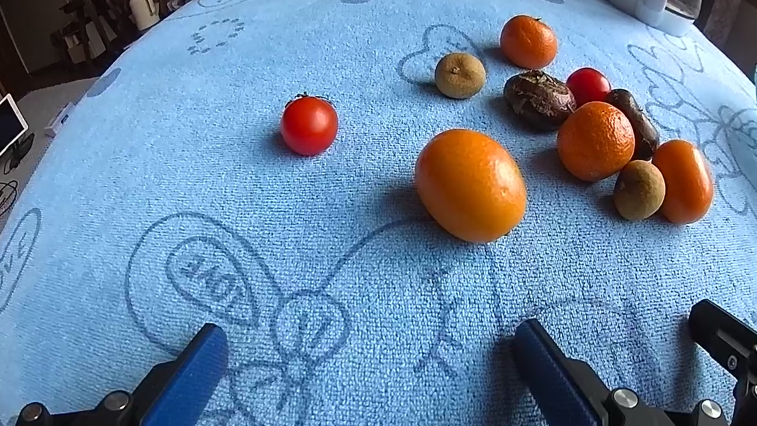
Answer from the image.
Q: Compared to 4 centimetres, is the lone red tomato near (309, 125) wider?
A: nope
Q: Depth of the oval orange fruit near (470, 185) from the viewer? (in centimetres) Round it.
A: approximately 11 centimetres
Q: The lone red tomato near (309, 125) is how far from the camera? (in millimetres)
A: approximately 148 millimetres
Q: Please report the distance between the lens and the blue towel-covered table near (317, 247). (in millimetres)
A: approximately 132 millimetres
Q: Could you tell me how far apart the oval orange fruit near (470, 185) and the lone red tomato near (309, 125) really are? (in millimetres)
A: approximately 76 millimetres
